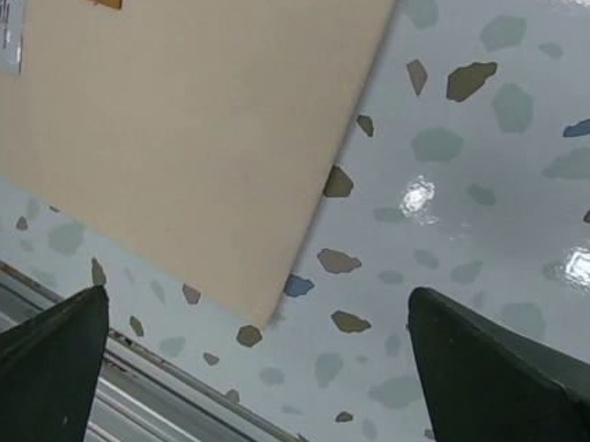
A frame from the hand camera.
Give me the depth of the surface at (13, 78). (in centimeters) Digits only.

29.8

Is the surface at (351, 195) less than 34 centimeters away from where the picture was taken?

yes

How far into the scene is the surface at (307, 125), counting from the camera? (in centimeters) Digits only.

24.0

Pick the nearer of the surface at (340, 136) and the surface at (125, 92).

surface at (340, 136)

